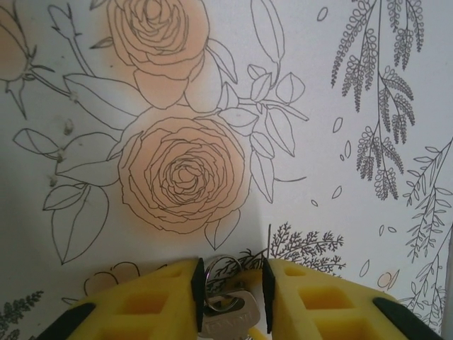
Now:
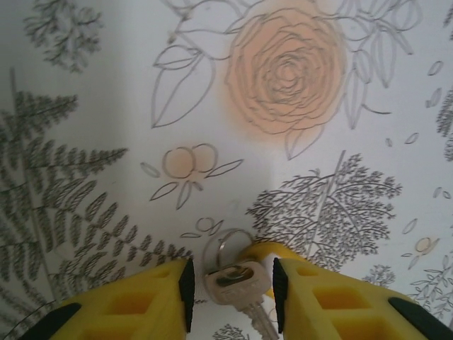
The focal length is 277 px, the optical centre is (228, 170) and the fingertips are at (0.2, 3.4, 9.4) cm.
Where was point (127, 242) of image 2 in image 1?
out of view
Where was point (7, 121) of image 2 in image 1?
out of view
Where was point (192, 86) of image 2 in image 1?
[90, 216]
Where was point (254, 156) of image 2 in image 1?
[177, 257]
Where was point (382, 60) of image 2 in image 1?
[280, 134]
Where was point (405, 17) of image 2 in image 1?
[289, 90]
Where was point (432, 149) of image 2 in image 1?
[361, 195]
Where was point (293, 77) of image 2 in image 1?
[192, 177]
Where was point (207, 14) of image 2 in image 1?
[81, 149]
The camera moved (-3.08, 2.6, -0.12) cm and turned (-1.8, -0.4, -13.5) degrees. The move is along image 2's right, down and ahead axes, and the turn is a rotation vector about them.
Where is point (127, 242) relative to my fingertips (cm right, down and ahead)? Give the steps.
Match in image 1: out of view, so can't triangulate
Depth by eye ≈ 9.5 cm
Right of the camera = (x - centre x) · depth / focal length = (127 - 228) · 9.5 / 277 = -3.5 cm
Down from the camera = (y - centre y) · depth / focal length = (242 - 170) · 9.5 / 277 = 2.5 cm
Offset = (right, down, depth) - fingertips = (-3.5, 2.5, 9.5) - (0.2, 3.4, 9.4) = (-3.7, -0.9, 0.1) cm
Would closing now pinch that exact spot? maybe
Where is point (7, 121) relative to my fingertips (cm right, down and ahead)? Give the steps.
Match in image 1: out of view, so can't triangulate
Depth by eye ≈ 7.5 cm
Right of the camera = (x - centre x) · depth / focal length = (7 - 228) · 7.5 / 277 = -6.0 cm
Down from the camera = (y - centre y) · depth / focal length = (121 - 170) · 7.5 / 277 = -1.3 cm
Offset = (right, down, depth) - fingertips = (-6.0, -1.3, 7.5) - (0.2, 3.4, 9.4) = (-6.2, -4.7, -1.9) cm
Would closing now pinch that exact spot? no
